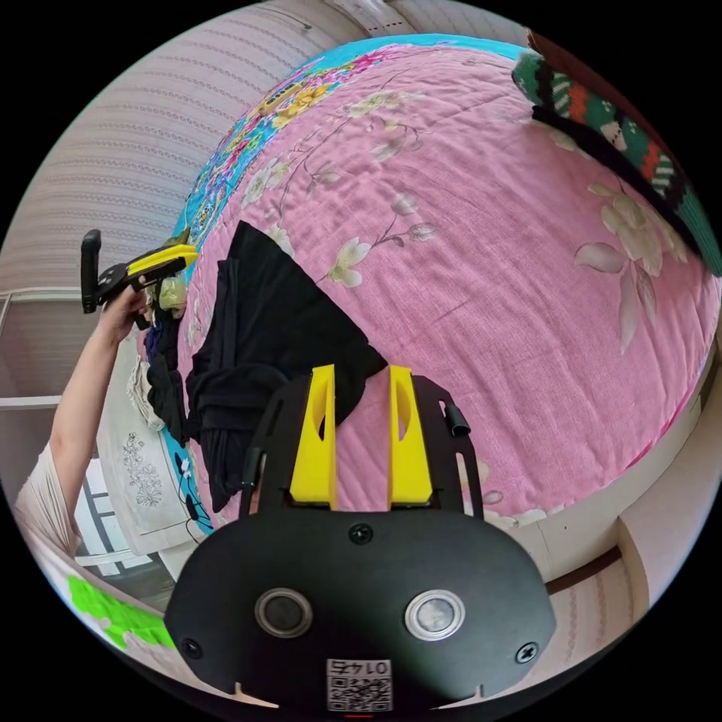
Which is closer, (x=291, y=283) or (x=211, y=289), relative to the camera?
(x=291, y=283)

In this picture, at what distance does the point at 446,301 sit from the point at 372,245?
4.63 inches

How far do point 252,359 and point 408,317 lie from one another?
32.8cm

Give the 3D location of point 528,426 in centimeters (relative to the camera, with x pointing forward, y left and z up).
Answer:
(15.5, -15.6, -5.6)

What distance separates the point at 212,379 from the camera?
441 mm

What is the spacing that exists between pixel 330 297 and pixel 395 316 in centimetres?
9.8

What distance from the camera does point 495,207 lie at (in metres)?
0.156

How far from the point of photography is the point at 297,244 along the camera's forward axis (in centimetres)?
30.9

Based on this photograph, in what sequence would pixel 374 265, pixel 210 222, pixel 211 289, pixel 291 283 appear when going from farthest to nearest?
1. pixel 210 222
2. pixel 211 289
3. pixel 291 283
4. pixel 374 265

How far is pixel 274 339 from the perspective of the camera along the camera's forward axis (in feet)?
1.128

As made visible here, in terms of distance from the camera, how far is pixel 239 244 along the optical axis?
394 millimetres

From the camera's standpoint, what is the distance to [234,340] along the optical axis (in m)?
0.425

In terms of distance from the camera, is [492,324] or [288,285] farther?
[288,285]

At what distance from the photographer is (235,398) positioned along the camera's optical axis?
0.420 meters

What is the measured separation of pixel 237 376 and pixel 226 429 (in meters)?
0.144

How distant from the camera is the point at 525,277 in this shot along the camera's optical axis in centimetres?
15.2

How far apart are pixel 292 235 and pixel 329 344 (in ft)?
0.737

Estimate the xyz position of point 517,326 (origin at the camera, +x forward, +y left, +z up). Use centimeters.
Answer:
(16.0, -14.3, 3.7)

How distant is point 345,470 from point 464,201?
0.369 metres

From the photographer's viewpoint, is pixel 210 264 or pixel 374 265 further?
pixel 210 264

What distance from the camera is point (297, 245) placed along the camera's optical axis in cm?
30.9

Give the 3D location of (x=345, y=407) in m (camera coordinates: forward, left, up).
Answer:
(0.257, 0.021, -0.050)

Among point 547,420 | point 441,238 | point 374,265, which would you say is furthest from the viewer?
point 374,265
